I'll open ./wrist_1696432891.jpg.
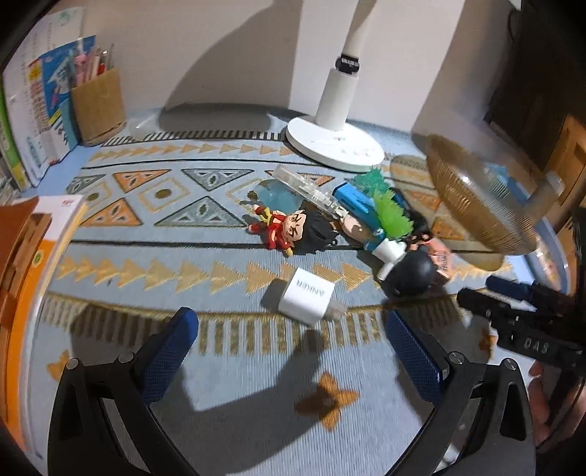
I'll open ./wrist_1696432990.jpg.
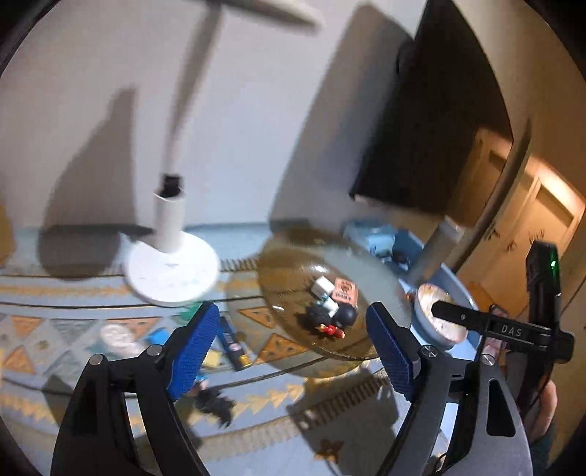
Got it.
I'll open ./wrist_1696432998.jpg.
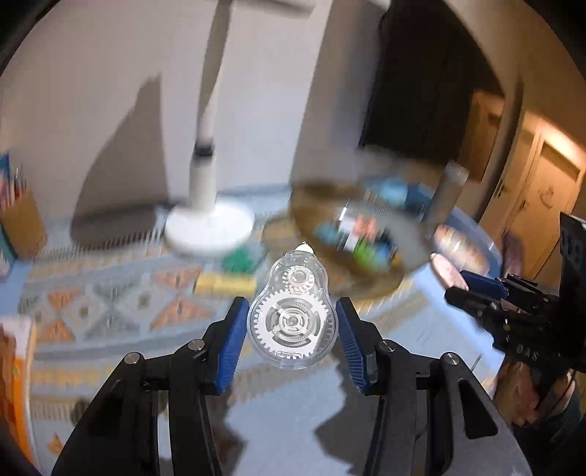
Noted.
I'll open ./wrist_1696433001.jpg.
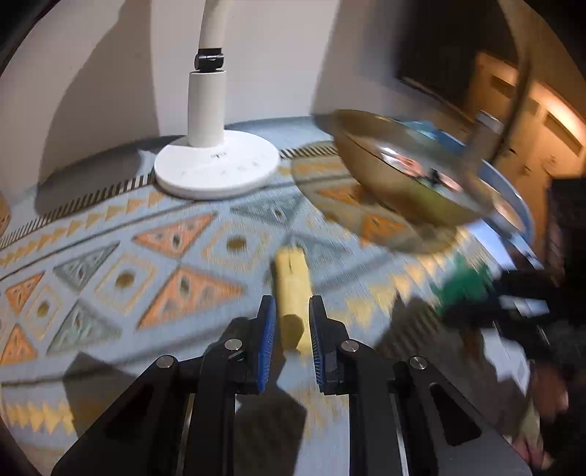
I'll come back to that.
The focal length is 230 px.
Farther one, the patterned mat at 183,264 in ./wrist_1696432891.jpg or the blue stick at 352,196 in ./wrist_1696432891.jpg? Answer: The blue stick
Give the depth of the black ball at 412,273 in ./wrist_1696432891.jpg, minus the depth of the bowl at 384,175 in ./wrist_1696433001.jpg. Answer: -28 millimeters
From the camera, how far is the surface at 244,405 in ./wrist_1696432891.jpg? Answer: 111 millimeters
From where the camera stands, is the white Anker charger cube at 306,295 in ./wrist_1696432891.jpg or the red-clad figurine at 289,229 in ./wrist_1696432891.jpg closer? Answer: The white Anker charger cube
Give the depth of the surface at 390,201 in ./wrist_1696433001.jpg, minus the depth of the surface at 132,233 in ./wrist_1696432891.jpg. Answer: 46 millimeters
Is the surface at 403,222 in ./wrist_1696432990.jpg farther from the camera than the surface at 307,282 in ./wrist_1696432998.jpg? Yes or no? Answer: Yes
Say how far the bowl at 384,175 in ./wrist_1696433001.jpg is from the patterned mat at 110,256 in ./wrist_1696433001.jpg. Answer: 259 millimeters
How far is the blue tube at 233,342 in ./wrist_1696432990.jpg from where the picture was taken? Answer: 262 millimeters
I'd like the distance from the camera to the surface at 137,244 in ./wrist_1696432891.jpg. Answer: 163 millimeters
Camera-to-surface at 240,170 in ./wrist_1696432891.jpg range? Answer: 245 millimeters
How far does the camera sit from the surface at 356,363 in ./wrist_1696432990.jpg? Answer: 303 millimeters
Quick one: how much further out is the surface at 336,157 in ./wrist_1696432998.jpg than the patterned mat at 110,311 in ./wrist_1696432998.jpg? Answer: 318 millimeters
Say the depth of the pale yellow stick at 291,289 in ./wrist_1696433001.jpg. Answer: 149 millimeters
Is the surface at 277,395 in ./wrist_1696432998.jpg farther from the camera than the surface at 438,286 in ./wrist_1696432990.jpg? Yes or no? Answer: No
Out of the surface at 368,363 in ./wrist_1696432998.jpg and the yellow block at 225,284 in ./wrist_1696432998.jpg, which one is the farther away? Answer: The yellow block at 225,284 in ./wrist_1696432998.jpg
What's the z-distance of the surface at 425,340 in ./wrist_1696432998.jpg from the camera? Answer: 268 millimeters
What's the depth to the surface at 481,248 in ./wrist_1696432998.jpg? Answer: 459 millimeters
